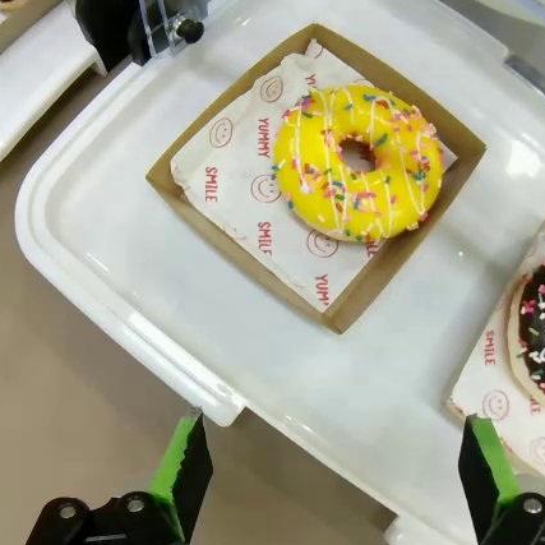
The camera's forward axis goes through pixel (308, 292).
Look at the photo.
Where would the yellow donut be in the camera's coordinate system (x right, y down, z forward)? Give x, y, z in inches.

0.8, -1.7, 8.9

